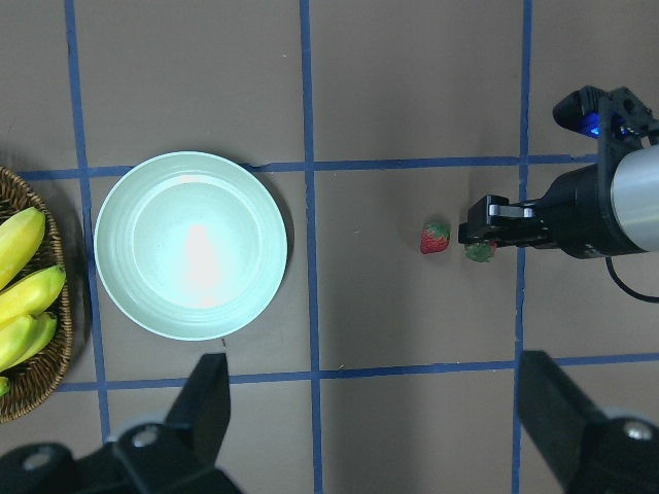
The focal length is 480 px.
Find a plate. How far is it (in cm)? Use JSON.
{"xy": [191, 232], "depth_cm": 51.3}
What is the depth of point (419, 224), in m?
0.535
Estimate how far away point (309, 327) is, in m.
0.541
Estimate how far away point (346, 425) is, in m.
0.559
